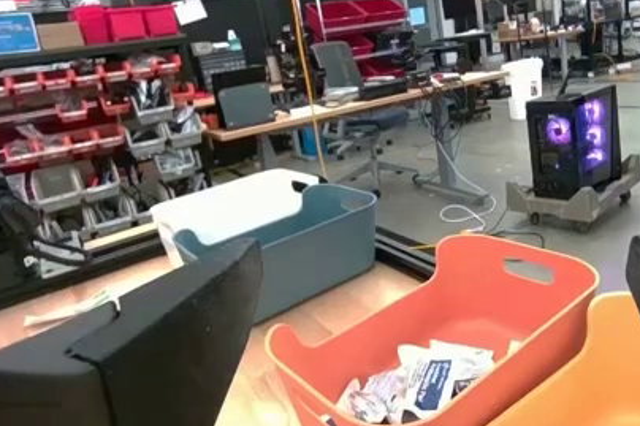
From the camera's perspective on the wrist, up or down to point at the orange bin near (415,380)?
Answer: Down.
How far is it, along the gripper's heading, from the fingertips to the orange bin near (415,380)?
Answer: ~178 mm.
